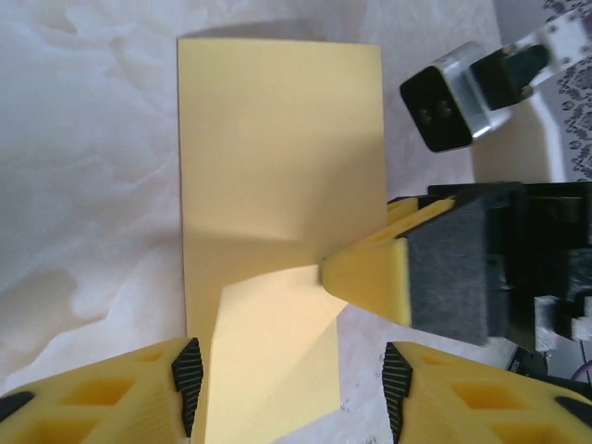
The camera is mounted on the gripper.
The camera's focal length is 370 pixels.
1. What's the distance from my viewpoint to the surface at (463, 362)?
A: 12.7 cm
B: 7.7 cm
B
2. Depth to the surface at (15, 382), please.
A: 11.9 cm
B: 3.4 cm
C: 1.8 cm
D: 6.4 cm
A
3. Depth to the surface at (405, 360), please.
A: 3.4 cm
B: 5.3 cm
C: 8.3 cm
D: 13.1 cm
C
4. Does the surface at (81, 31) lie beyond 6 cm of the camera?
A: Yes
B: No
A
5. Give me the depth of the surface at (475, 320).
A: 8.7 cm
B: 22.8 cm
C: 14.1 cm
C
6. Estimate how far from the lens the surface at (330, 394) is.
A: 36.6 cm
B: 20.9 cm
B
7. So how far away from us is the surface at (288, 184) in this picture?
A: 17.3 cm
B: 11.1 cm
A
